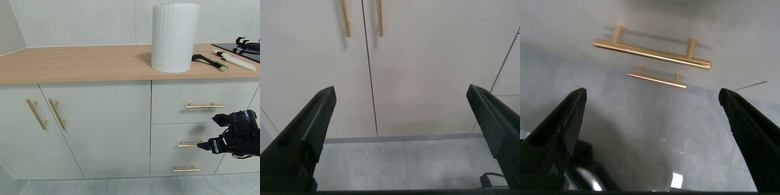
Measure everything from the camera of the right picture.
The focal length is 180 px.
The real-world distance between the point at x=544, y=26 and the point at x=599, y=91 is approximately 338 millimetres.
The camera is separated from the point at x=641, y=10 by 208 millimetres.
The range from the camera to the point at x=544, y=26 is 350 millimetres.
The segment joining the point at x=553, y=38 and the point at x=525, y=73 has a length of 384 millimetres.
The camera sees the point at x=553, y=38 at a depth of 429 millimetres.
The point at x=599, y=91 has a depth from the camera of 664 millimetres.
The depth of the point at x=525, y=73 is 697 millimetres.
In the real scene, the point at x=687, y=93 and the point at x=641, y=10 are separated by 463 millimetres, point to point.
